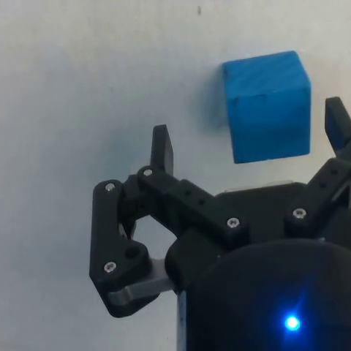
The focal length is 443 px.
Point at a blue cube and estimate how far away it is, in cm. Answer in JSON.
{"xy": [268, 105], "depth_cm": 26.1}
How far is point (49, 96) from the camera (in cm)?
31.8
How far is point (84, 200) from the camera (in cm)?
38.0
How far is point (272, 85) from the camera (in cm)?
26.3
